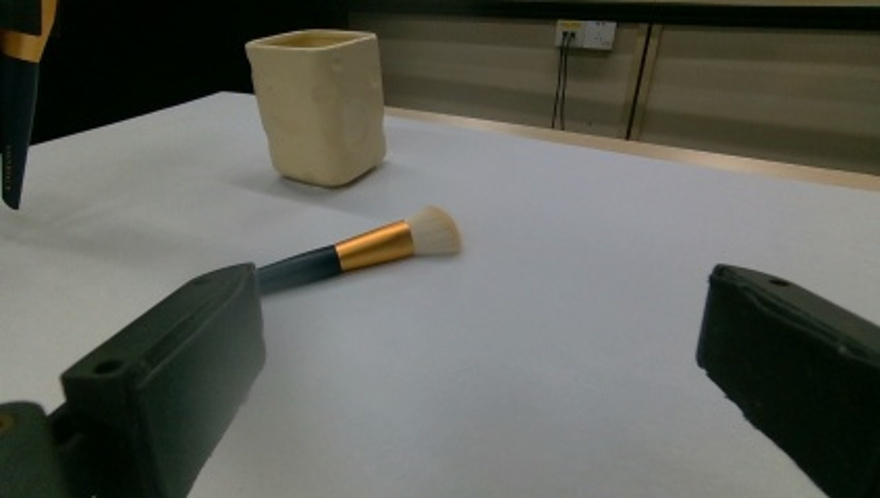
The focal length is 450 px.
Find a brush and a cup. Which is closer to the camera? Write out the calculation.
Brush: at (422, 233), depth ≈ 27.6 cm
Cup: at (316, 69), depth ≈ 31.3 cm
Comparison: 27.6 < 31.3
Closer to the camera: brush
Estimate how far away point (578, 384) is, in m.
0.197
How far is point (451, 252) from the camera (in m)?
0.283
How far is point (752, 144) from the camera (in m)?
1.308
